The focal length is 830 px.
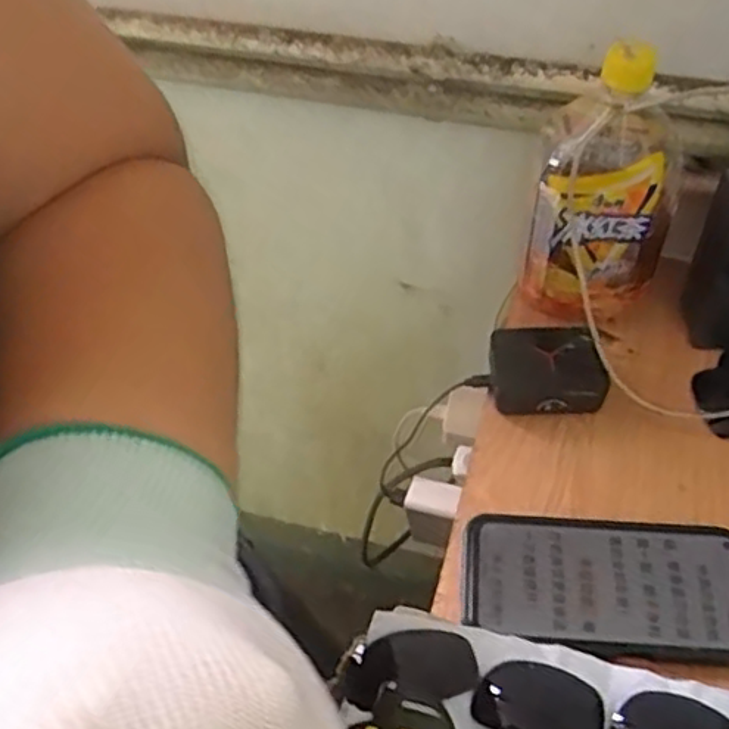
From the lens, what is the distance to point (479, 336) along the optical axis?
2.655 feet

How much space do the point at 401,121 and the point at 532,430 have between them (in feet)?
0.89

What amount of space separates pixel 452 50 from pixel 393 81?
0.05 metres

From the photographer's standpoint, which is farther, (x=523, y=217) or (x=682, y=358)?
(x=523, y=217)

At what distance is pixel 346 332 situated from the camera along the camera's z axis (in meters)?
0.87

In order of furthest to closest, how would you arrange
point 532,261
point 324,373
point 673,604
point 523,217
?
point 324,373, point 523,217, point 532,261, point 673,604

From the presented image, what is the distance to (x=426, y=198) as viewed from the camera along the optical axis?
0.72m

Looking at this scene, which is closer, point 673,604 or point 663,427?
point 673,604

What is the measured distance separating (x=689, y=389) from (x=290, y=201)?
40.4 centimetres

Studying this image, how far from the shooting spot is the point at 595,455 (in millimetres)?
547

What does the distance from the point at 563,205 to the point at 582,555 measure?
0.22m

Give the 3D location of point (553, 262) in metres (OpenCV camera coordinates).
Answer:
(0.133, -0.072, 0.577)

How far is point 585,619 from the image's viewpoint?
466mm

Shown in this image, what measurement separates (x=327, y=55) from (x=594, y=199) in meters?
0.23

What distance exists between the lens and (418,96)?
0.61m

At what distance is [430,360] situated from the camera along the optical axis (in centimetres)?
85.2

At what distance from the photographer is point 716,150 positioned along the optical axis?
0.58 m

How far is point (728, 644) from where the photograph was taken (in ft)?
1.46

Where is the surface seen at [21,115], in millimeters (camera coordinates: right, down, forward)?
(-104, -76, 258)

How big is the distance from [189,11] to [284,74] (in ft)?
0.27

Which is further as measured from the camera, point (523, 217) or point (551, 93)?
point (523, 217)

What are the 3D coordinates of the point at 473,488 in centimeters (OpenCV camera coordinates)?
(7.1, 7.9, 53.1)

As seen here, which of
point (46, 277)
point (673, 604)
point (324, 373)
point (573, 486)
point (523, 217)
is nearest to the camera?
point (46, 277)
